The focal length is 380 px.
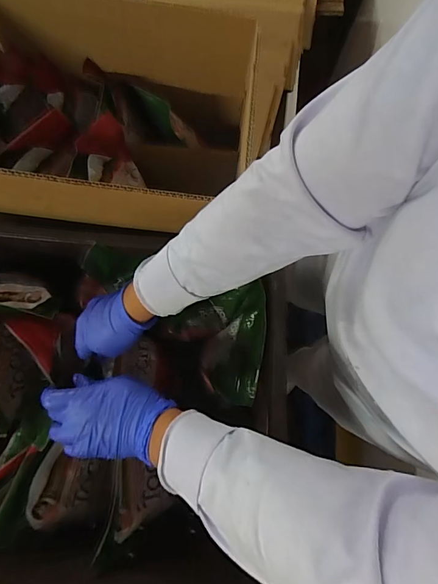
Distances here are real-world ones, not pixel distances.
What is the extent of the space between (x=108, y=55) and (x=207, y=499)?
0.576 metres

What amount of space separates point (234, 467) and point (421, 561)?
139 mm

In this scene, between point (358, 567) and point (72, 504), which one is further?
point (72, 504)

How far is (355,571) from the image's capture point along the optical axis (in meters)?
0.247

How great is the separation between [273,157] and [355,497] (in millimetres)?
244

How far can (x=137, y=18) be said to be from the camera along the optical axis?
0.454 m

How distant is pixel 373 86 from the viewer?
0.199 metres

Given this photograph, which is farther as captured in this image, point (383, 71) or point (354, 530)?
point (354, 530)

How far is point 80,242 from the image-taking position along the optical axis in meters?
0.460

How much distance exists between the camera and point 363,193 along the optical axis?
9.38 inches

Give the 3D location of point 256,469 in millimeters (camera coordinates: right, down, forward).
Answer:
(29, 128, 319)

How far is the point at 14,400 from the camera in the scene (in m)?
0.496

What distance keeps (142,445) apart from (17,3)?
22.35 inches

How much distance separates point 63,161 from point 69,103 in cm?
10.9

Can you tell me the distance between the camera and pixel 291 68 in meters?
0.781

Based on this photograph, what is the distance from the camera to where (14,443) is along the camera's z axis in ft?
1.580

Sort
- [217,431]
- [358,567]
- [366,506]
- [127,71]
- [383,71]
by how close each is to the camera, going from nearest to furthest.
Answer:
1. [383,71]
2. [358,567]
3. [366,506]
4. [217,431]
5. [127,71]

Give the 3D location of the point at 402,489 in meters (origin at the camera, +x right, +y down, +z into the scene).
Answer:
(0.127, 0.130, 0.292)

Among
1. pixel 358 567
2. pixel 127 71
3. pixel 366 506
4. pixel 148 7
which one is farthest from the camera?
pixel 127 71

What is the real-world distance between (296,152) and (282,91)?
648mm

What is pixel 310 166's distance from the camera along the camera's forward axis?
242 millimetres

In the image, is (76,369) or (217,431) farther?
(76,369)

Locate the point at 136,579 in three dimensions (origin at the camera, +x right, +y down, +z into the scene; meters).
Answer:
(-0.079, 0.266, 0.425)
